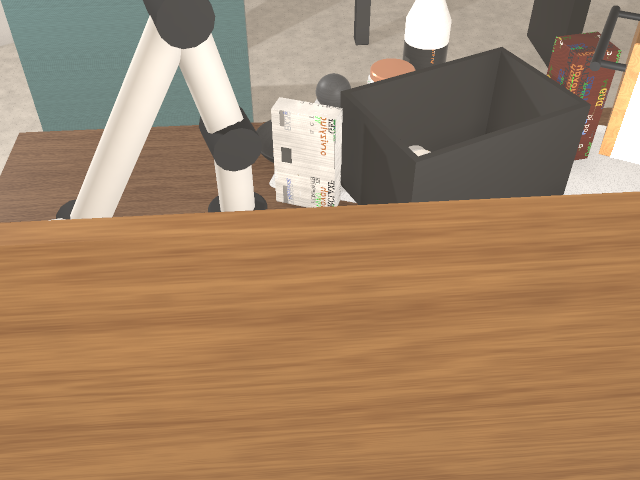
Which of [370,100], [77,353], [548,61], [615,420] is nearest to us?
[77,353]

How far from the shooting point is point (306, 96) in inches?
118.08

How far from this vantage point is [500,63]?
3.663 feet

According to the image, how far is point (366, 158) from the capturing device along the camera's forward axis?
3.303ft

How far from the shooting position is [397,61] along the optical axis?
1167 millimetres

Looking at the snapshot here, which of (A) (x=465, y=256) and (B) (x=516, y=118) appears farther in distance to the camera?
(B) (x=516, y=118)

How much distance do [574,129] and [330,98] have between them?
17.33 inches

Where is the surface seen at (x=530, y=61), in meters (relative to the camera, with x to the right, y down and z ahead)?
(0.990, -0.839, 3.227)

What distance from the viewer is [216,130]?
0.906m

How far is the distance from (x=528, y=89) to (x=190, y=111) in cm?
176.3

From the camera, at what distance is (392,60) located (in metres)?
1.169

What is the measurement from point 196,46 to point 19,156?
540 millimetres

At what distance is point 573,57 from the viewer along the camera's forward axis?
3.408 ft

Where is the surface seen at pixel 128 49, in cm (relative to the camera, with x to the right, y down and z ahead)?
(-67.8, -67.4, 242.9)

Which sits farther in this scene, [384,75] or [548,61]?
[548,61]

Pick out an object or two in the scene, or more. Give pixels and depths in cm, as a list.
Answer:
- ball [331, 89]: 124.2 cm

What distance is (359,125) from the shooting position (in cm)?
99.3

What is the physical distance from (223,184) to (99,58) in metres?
1.703
